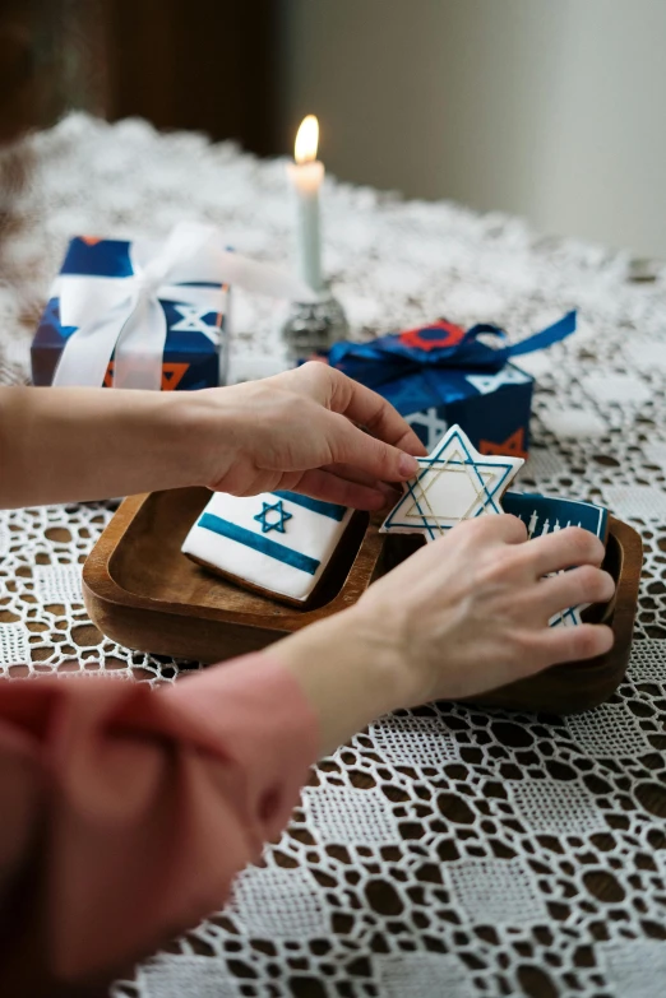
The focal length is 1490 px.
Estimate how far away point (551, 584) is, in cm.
74.2
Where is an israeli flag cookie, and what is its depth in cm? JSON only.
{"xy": [268, 541], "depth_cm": 85.3}
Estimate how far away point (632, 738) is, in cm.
78.8
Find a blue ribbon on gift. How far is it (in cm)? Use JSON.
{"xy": [435, 360], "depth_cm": 94.9}
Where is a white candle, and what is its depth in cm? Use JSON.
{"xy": [308, 202], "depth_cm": 102.0}
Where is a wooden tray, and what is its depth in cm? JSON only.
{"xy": [251, 622], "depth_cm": 78.5}
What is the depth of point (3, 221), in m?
0.636
